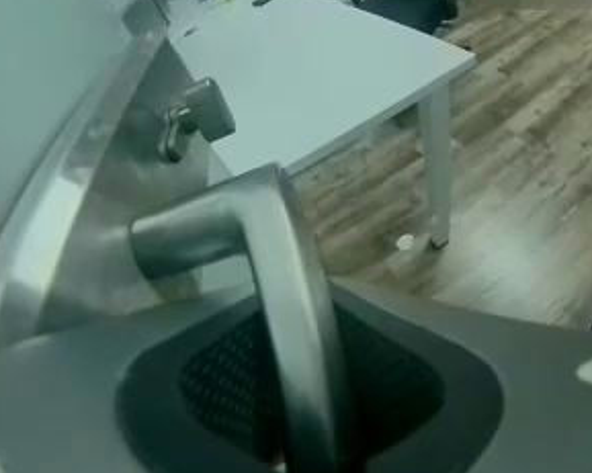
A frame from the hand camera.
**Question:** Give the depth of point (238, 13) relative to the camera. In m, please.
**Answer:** 0.955 m.

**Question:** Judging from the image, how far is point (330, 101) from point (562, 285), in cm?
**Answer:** 90.2 cm.

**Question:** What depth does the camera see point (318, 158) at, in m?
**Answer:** 0.462 m.

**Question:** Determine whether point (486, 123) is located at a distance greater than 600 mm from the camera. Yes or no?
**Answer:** Yes.

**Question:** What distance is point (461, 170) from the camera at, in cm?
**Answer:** 110.0 cm.

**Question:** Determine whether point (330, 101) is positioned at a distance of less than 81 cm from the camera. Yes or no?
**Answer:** Yes.

